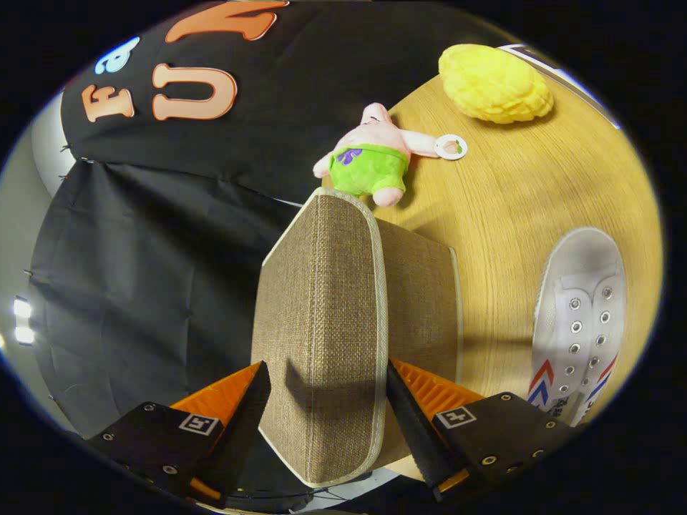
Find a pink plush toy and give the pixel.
(378, 154)
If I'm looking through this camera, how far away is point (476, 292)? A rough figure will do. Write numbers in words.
Twenty-four centimetres
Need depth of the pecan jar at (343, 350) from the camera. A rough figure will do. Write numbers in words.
No pecan jar in view
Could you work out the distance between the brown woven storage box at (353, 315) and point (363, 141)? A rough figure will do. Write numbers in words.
Thirty-two centimetres
